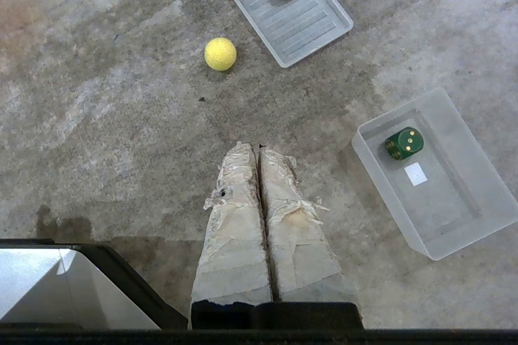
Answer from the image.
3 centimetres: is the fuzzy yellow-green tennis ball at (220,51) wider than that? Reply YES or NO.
YES

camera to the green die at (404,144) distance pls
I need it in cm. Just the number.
57.0

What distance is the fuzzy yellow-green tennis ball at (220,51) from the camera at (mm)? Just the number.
617

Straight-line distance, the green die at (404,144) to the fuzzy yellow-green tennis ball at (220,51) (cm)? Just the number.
39.3

